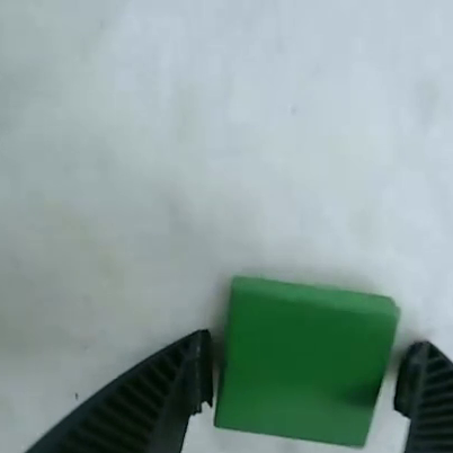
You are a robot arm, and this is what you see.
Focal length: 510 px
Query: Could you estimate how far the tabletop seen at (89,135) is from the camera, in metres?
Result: 0.107 m
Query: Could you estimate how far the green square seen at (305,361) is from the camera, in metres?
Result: 0.114 m
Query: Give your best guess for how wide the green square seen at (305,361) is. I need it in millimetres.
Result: 36 mm
